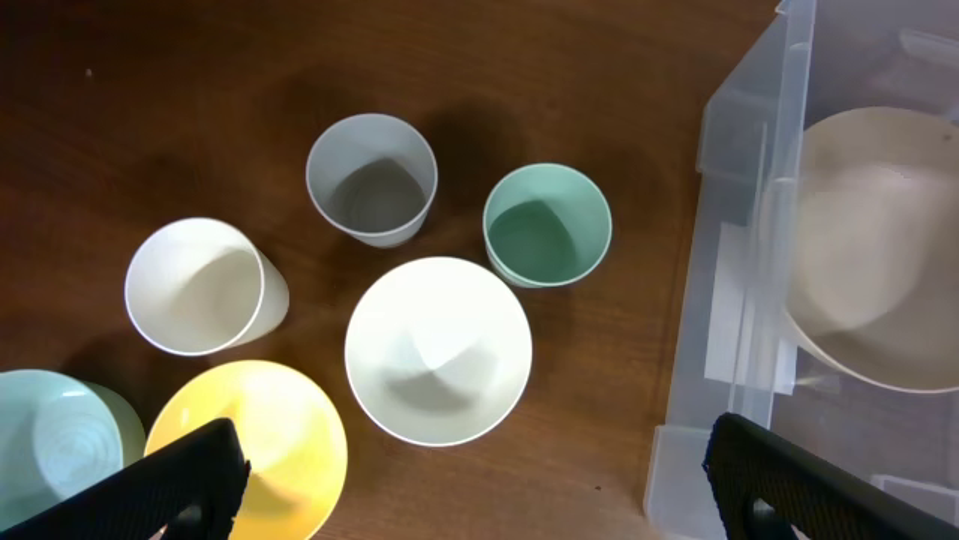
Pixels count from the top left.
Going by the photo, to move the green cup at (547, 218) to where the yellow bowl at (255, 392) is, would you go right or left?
left
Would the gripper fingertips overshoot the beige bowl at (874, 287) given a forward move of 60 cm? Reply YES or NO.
YES
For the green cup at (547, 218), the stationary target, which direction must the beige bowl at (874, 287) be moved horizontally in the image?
left
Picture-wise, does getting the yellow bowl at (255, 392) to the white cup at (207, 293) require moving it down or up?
up
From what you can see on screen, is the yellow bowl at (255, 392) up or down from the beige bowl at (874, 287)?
down
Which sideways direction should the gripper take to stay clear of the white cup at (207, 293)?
right
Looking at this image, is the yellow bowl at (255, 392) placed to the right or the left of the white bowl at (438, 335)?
left
